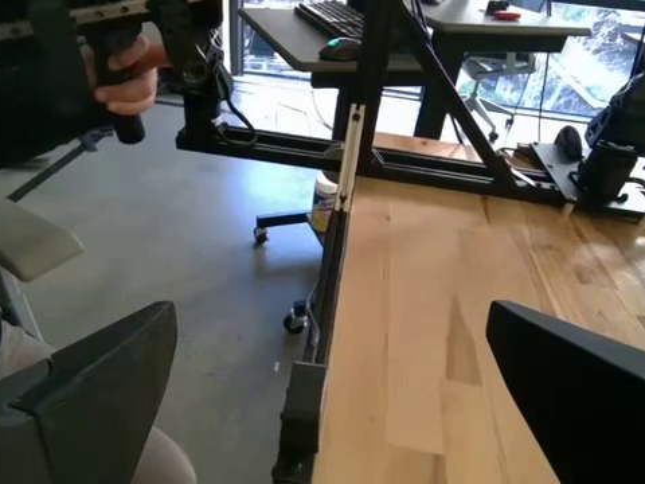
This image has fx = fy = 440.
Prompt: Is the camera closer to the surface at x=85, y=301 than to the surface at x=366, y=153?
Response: No

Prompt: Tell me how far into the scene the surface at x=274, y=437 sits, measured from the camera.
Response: 1197 mm

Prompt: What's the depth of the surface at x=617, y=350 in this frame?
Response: 79 mm

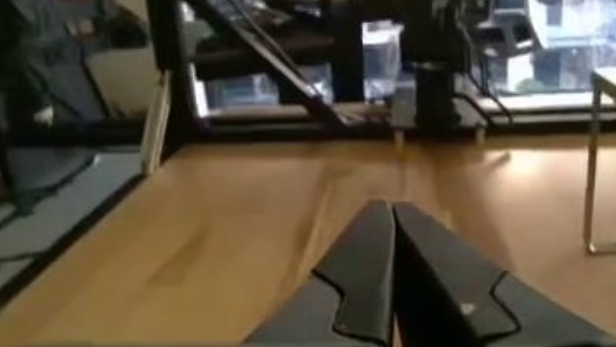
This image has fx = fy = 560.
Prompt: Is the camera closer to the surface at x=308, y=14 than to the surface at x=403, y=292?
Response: No

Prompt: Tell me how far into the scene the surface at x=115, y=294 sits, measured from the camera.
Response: 471 mm

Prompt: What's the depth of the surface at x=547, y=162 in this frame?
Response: 636 mm

